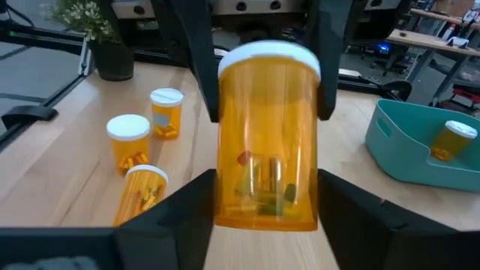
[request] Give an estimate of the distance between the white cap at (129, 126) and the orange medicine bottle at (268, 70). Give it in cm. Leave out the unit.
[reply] 22.9
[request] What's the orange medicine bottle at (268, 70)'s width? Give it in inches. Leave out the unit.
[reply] 1.5
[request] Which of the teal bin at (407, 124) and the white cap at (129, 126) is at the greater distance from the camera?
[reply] teal bin
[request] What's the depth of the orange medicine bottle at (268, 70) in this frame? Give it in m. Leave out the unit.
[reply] 0.088
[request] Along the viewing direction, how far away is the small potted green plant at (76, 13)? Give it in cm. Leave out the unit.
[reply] 35.8
